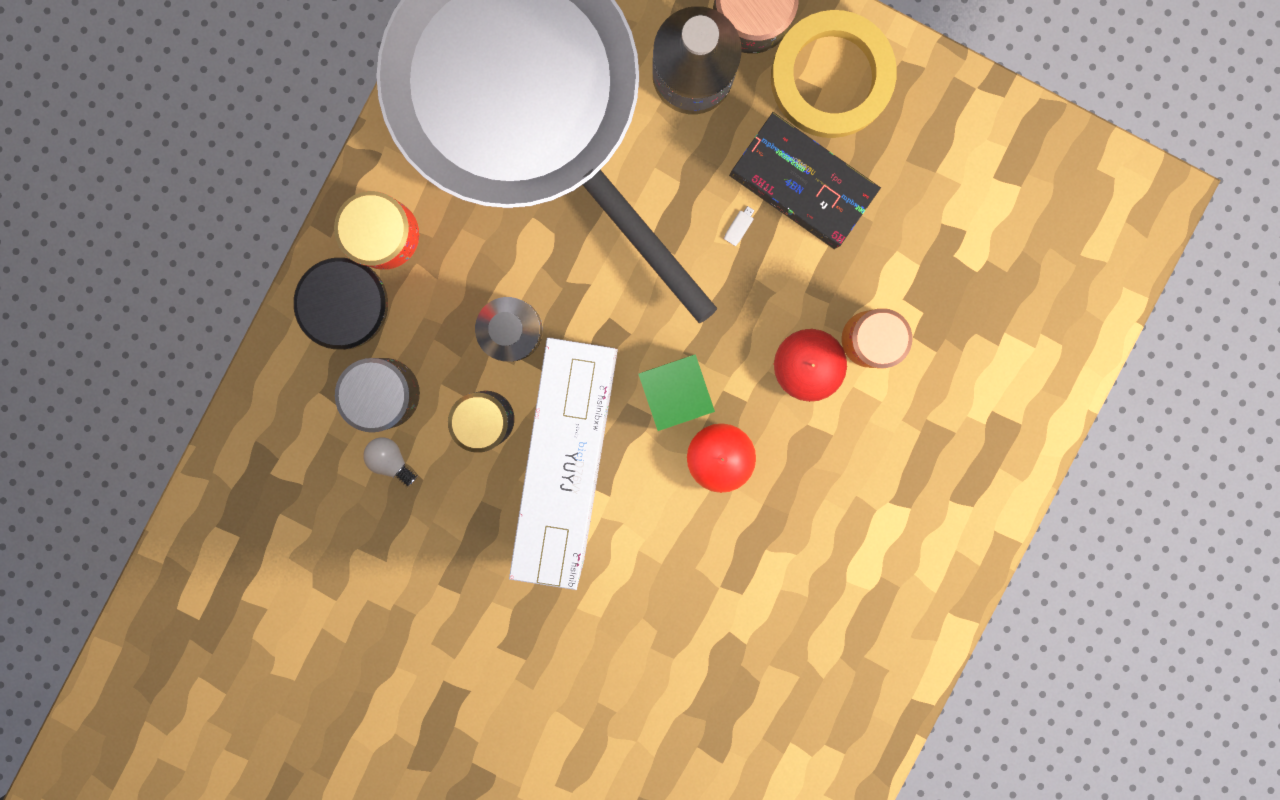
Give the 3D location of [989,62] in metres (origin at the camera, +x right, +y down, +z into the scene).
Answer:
(0.325, -0.314, 2.430)

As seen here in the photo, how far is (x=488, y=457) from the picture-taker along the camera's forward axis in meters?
2.436

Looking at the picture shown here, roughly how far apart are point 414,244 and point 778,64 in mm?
372

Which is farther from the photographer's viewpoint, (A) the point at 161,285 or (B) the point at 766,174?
(A) the point at 161,285

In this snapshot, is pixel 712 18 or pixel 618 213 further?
pixel 618 213

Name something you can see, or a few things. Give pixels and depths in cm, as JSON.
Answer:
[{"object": "can", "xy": [376, 230], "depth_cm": 231.1}, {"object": "bulb", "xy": [387, 460], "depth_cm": 240.4}]

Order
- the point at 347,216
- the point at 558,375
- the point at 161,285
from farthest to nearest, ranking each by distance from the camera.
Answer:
the point at 161,285 → the point at 347,216 → the point at 558,375

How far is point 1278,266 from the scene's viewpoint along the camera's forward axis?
3.200m

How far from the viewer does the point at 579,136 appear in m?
2.427

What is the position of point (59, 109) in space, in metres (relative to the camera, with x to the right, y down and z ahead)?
(-0.710, -0.356, 3.196)

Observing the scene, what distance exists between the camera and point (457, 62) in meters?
2.426

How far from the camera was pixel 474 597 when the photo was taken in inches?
96.01

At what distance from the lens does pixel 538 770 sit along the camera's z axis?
2.442 meters

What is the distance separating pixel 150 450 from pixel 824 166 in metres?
1.176

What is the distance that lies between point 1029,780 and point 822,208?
111.4 cm

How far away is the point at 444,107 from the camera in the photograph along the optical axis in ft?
7.962

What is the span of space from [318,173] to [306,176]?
15mm

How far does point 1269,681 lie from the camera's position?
320.8cm
